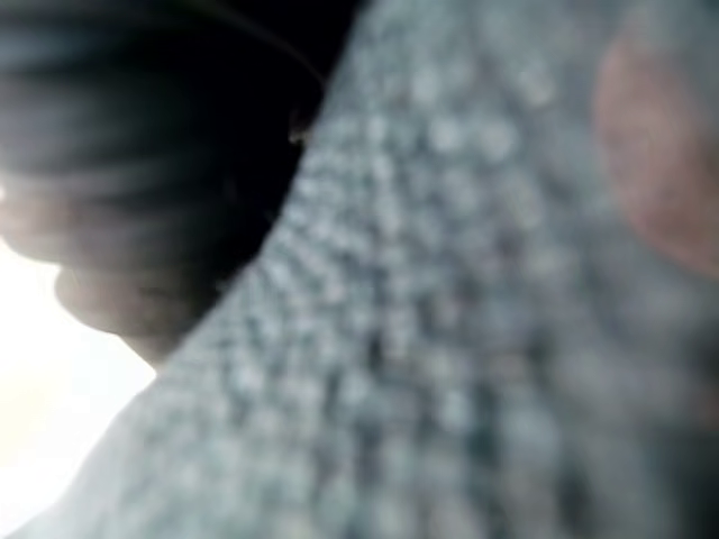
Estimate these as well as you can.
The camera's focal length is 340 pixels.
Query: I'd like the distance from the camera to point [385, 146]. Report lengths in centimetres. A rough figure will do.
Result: Around 4 cm.
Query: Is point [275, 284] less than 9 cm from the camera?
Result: Yes.
